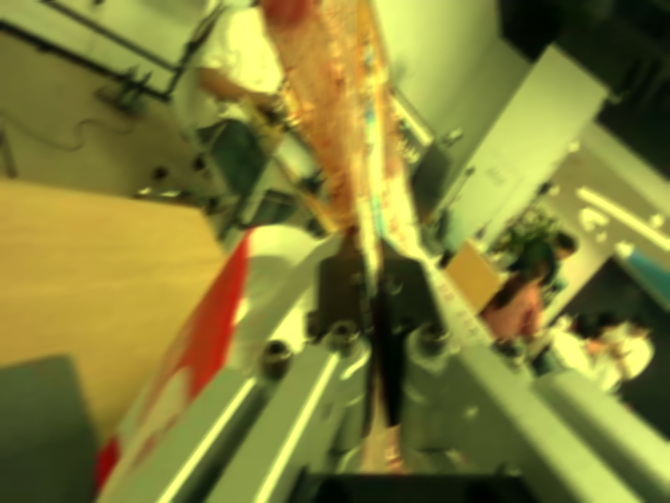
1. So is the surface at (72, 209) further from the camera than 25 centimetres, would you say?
yep
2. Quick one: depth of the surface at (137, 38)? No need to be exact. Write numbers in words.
two hundred fifty-seven centimetres
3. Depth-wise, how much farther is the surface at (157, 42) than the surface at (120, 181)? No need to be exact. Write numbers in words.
sixty-six centimetres
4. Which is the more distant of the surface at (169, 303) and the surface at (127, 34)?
the surface at (127, 34)
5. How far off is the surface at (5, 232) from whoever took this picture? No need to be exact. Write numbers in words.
forty-five centimetres
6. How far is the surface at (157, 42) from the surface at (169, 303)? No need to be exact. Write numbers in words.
two hundred seventy-five centimetres
